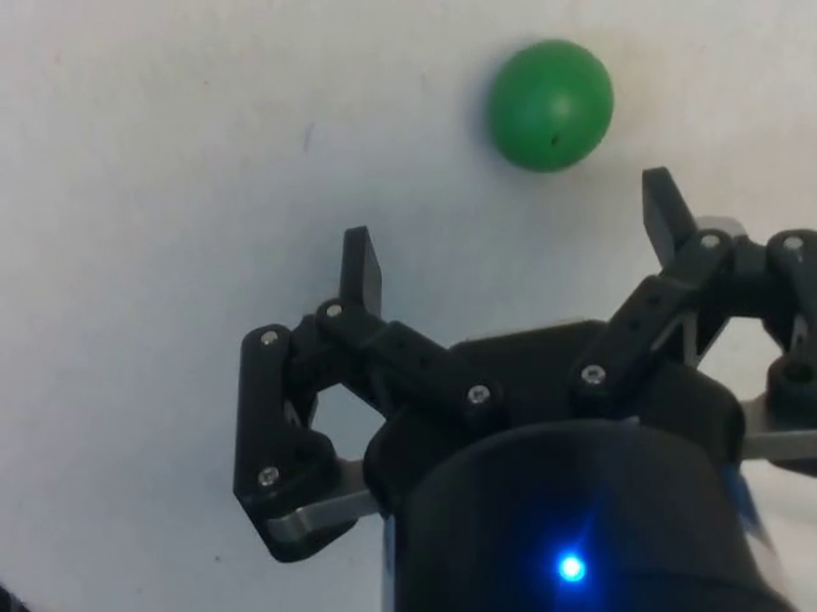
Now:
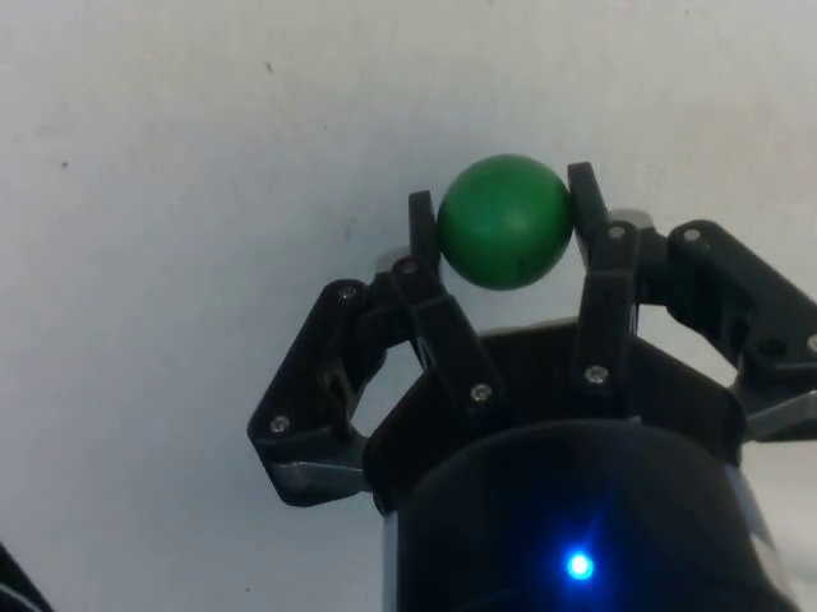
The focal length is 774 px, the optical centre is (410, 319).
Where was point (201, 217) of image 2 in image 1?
[120, 123]
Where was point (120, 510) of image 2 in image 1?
[66, 474]
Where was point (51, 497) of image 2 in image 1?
out of view
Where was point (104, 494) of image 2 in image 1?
[45, 456]
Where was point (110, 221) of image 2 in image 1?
[9, 131]
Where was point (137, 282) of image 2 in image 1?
[51, 208]
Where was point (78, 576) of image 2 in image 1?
[28, 544]
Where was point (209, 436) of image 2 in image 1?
[159, 390]
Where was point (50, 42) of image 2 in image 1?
out of view
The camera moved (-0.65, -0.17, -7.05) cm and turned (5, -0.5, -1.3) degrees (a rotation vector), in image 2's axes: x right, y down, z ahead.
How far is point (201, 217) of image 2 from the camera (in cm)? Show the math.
In image 1: (120, 123)
Lens distortion: small
Without the rotation = (120, 123) rotated by (-5, 0.5, 1.3) degrees = (137, 188)
Disparity in x = 137 - 201 = -64 px
Pixels from centre = 137 - 410 = -273 px
Depth = (focal length * move right - pixels from centre * move ahead) / disparity = (774 * (-0.65) - (-273) * (-7.05)) / (-64) = (-503.1 - 1924.65) / (-64) = -2427.75 / (-64) = 37.9 cm
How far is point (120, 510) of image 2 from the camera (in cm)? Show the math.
In image 1: (66, 474)
Lens distortion: small
Without the rotation = (66, 474) rotated by (-5, 0.5, 1.3) degrees = (63, 537)
Disparity in x = 63 - 120 = -57 px
Pixels from centre = 63 - 410 = -347 px
Depth = (focal length * move right - pixels from centre * move ahead) / disparity = (774 * (-0.65) - (-347) * (-7.05)) / (-57) = (-503.1 - 2446.35) / (-57) = -2949.45 / (-57) = 51.7 cm
